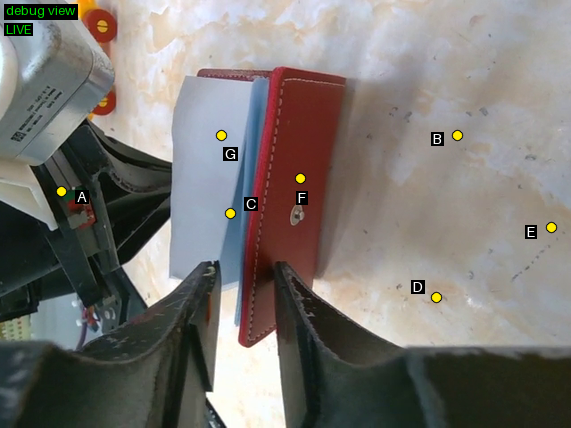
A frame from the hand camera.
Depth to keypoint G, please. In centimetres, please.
14.6
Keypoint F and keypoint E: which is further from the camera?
keypoint F
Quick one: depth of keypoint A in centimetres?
13.1
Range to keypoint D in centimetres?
16.4
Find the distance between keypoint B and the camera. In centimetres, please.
14.9
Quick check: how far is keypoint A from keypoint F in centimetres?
9.1
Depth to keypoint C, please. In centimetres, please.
15.1
